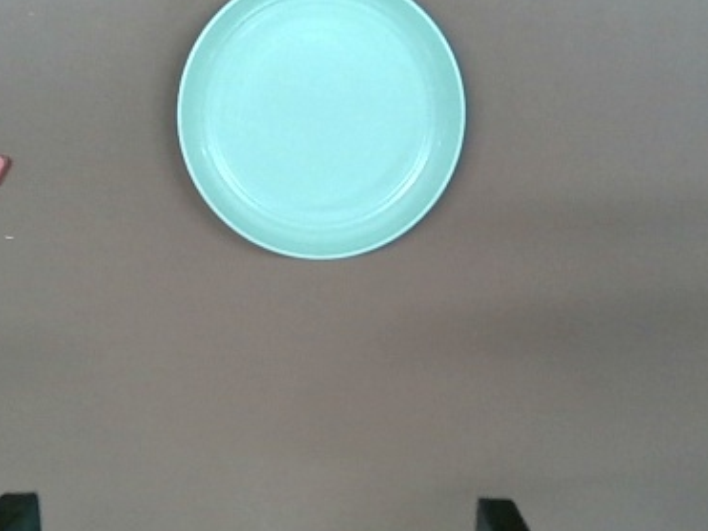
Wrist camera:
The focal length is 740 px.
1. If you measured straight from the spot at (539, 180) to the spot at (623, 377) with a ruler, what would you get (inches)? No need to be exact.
~7 in
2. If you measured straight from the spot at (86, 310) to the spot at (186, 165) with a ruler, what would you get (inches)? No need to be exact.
~5 in
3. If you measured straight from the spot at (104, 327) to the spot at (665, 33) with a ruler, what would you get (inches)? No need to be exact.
~18 in
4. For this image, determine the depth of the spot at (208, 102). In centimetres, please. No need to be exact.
~51 cm
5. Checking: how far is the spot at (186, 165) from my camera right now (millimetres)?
~532 mm
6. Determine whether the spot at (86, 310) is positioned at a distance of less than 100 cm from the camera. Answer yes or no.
yes
